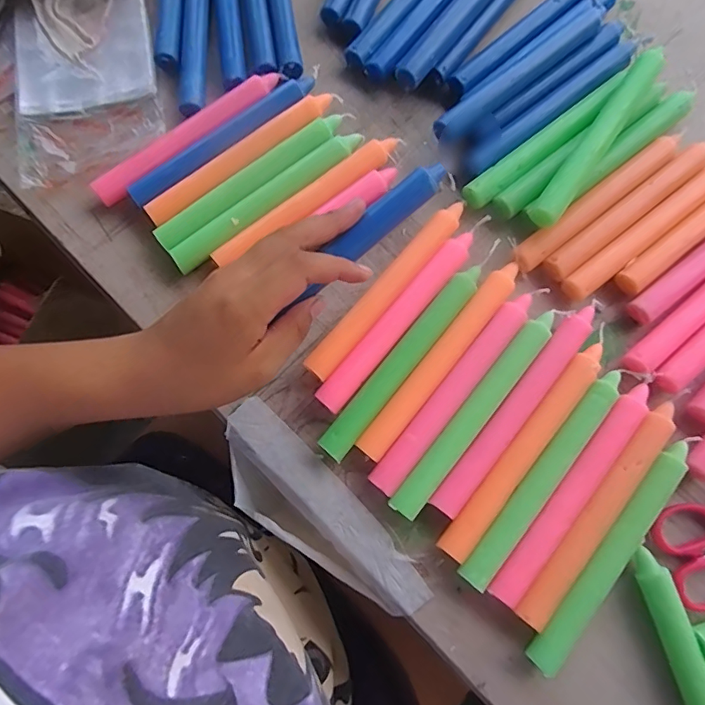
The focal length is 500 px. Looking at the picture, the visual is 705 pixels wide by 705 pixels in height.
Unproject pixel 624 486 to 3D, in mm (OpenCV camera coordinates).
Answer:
(171, 84, 312)

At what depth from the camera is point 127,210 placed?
0.368 metres

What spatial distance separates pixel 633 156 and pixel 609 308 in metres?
0.115

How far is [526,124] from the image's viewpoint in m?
0.370

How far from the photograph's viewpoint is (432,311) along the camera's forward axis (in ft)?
1.113

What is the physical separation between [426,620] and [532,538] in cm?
8.5

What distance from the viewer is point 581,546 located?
12.07 inches

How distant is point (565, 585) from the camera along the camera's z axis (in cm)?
30.2

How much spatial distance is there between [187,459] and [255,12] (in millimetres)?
402

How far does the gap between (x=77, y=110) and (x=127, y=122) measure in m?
0.039

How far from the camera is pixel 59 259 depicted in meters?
0.987

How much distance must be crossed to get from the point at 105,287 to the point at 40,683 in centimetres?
25.2

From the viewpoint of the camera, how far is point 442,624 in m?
0.313

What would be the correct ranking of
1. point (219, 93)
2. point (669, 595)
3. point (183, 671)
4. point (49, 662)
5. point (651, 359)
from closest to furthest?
point (49, 662) < point (183, 671) < point (669, 595) < point (651, 359) < point (219, 93)

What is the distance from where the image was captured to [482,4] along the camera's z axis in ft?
1.243

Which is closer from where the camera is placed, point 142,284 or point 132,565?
point 132,565

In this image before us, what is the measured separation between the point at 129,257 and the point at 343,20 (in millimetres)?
249

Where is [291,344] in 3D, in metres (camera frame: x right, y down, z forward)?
(-0.035, -0.005, 0.282)

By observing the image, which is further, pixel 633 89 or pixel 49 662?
pixel 633 89

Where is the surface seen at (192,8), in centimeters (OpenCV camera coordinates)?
(-12.6, -27.0, 38.9)

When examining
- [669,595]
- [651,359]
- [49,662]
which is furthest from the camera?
[651,359]

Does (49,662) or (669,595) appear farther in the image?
(669,595)

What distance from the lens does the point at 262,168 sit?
1.180 ft
